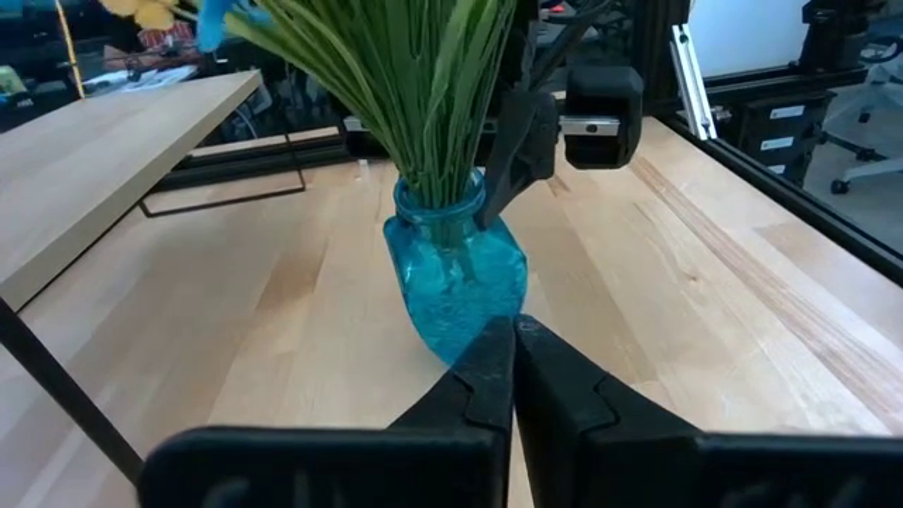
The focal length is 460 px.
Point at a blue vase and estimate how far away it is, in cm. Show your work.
Position in the image: (459, 261)
Edges: (401, 285), (507, 227)
Apparent size = √((507 - 401)² + (285 - 227)²) = 121 px
Physical size ≈ 6.3 cm
Depth = focal length × physical size / apparent size = 460 × 6.3 / 121 = 24.0 cm
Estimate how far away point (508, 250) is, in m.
0.239
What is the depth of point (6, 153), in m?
0.334
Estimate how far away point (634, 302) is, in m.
0.331
